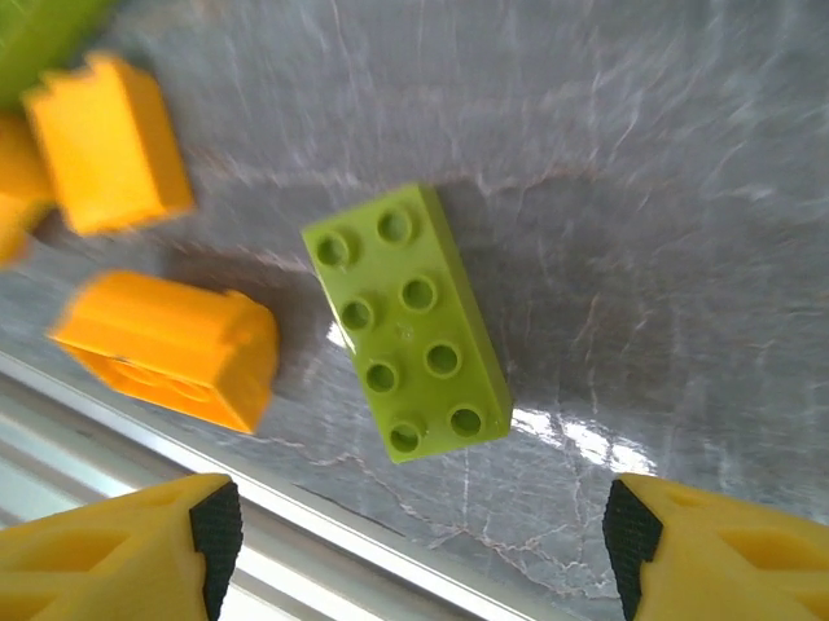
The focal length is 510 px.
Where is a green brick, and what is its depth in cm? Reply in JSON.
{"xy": [408, 325], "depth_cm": 12.0}
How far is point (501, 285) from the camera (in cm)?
13.2
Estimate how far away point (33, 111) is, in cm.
13.8
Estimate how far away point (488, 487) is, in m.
0.145
